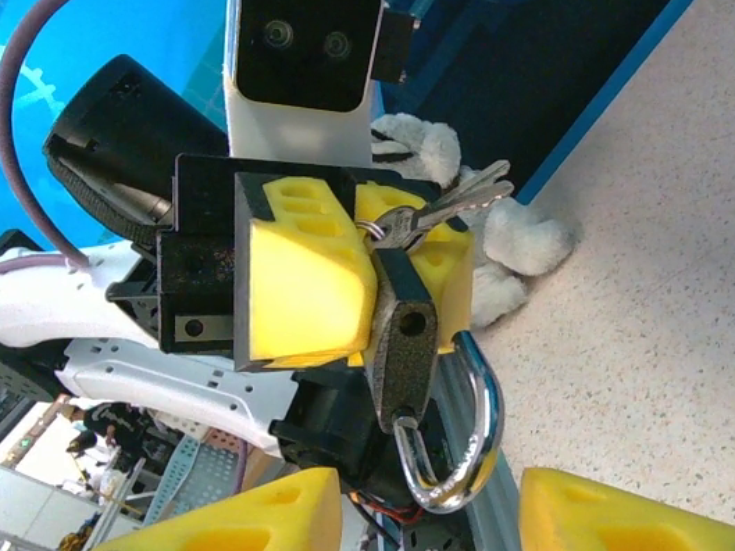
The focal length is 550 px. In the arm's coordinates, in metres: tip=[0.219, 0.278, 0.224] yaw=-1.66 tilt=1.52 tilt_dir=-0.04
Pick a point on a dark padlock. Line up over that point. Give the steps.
Dark padlock: pixel (403, 331)
Spot straight below the gripper: (435, 498)
Gap right in the image ≈ 0.010 m, after correcting for the viewing angle (in raw pixels, the point is left of the landing spot)
Gap up in the image ≈ 0.027 m
Image right, in the arm's axes = (cos(yaw), sin(yaw)) = (cos(-1.66), sin(-1.66)) = (-0.089, -0.996)
Image up, in the arm's axes = (-sin(yaw), cos(yaw)) = (0.996, -0.089)
Move = gap right × image right + gap up × image up = 0.010 × (-0.089, -0.996) + 0.027 × (0.996, -0.089) = (0.026, -0.012) m
New position = tip + move = (0.219, 0.278) + (0.026, -0.012) = (0.245, 0.266) m
Distance to move = √(0.026² + (-0.012)²) = 0.029 m
Lined up before the move (within 0.02 m)? 0.029 ≥ 0.02, so no
